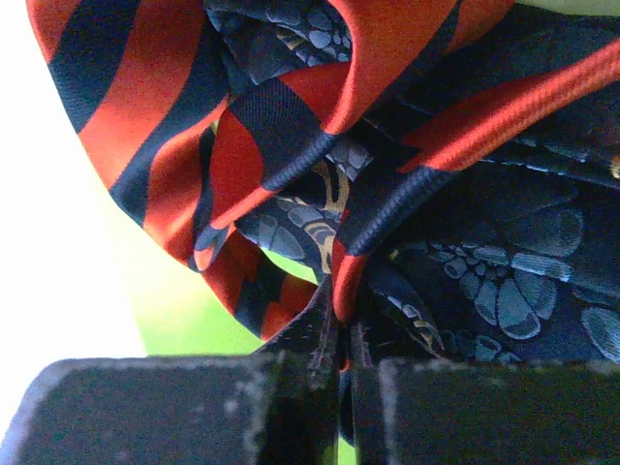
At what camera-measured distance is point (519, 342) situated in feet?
0.312

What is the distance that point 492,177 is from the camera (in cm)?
9.1

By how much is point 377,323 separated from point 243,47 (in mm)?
111

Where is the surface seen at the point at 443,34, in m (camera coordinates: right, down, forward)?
(0.023, -0.035, 0.071)

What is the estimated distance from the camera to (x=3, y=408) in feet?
1.227

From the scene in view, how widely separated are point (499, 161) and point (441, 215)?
1.8 centimetres

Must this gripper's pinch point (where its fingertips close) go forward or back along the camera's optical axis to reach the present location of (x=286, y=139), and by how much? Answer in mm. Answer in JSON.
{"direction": "back", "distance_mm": 34}

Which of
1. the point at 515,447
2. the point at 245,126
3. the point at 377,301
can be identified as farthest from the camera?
the point at 245,126

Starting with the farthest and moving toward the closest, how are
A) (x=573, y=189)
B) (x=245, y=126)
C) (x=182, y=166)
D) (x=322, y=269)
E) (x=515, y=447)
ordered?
(x=182, y=166) > (x=322, y=269) > (x=245, y=126) > (x=573, y=189) > (x=515, y=447)

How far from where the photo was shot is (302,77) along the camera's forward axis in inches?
4.88

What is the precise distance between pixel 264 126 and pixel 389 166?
0.154ft

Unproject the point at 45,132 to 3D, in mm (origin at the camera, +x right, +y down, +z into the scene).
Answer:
(-133, -51, 222)

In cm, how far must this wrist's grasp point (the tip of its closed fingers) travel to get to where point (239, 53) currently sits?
9.1

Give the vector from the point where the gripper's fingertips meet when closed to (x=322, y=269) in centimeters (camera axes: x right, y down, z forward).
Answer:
(-0.8, -0.4, 0.7)

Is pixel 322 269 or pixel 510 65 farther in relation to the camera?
pixel 322 269

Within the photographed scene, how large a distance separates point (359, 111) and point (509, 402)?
0.178 feet

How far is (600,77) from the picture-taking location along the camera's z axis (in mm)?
59

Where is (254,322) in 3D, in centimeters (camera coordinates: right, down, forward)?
(-2.4, 4.0, 18.9)

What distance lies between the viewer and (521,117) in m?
0.065

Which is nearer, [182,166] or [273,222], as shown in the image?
[273,222]

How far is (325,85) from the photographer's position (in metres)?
0.116

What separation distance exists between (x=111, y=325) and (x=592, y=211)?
38.0cm

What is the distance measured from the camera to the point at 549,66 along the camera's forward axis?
78mm

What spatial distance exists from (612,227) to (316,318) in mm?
66

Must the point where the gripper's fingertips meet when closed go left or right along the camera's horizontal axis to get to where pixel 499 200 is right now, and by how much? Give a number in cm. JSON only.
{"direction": "right", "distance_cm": 2.9}

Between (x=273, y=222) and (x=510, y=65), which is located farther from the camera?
(x=273, y=222)

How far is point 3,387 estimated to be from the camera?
1.164ft
